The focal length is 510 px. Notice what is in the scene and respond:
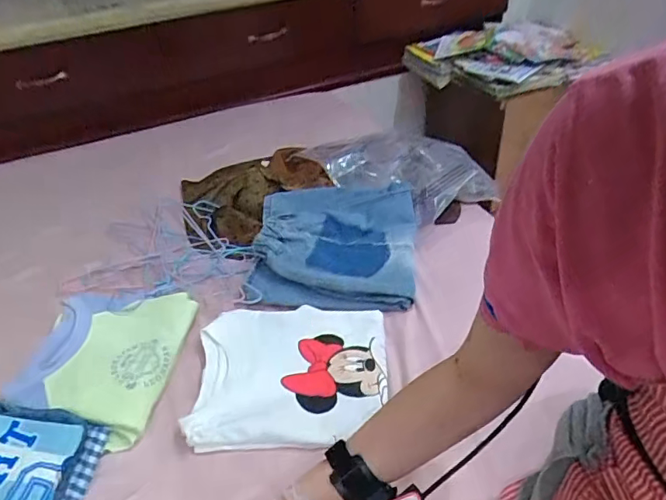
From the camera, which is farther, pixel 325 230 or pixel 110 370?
pixel 325 230

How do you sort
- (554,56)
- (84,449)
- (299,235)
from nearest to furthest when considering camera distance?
1. (84,449)
2. (299,235)
3. (554,56)

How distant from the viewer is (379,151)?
1.02m

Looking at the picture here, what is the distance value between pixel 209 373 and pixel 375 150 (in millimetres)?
551

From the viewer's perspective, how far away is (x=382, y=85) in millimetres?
1689

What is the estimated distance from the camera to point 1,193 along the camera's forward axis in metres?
1.34

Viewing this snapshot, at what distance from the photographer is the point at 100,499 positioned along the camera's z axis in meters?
0.59

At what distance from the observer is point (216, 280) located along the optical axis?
0.87 meters

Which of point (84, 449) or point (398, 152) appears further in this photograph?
point (398, 152)

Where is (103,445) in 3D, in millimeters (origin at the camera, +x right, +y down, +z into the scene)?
(-279, 238, 621)

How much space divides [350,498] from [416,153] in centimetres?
69.9

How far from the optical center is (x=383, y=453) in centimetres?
48.8

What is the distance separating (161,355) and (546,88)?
1.26 m

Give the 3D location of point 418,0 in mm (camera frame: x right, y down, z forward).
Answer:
(254, -738, 1507)

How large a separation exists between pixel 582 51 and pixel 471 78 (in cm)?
37.3

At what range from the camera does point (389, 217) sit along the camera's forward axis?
0.88 m

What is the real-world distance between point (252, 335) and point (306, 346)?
0.271 feet

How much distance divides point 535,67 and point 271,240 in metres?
1.05

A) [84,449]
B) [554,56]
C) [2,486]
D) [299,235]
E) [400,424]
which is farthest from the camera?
[554,56]

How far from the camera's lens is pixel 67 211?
1357 millimetres

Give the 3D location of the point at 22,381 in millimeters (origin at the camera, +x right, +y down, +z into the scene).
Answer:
(-406, 172, 667)

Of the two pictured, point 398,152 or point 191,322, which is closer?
point 191,322

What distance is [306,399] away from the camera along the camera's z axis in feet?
2.15
